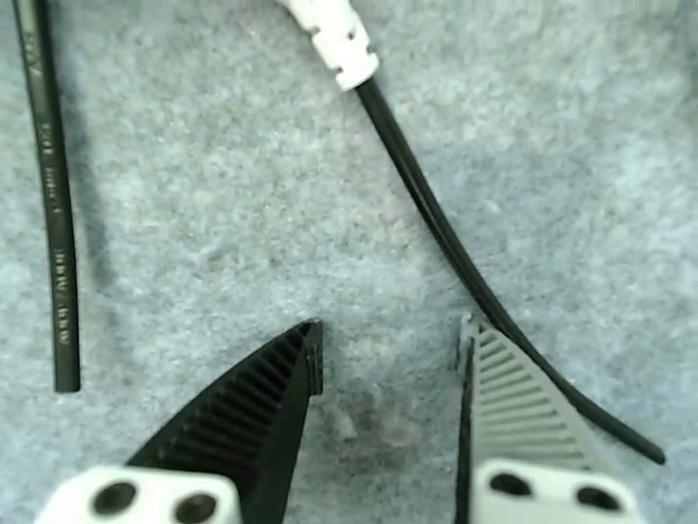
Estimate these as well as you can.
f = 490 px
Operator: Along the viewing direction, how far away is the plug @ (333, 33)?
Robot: approx. 0.087 metres
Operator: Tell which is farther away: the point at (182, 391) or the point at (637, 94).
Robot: the point at (182, 391)
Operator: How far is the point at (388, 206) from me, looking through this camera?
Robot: approx. 0.108 metres
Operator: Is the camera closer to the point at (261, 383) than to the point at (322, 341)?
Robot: yes
